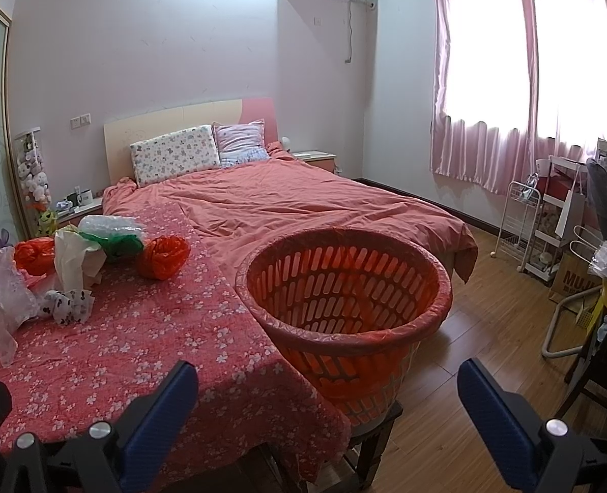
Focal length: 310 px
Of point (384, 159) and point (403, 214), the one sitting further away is point (384, 159).
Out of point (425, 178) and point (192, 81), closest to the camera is point (192, 81).
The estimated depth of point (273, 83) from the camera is 2.69 meters.
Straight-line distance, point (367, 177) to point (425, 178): 0.85 meters.
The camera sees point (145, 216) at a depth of 0.63 meters.
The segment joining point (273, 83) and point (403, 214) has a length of 2.11 meters.
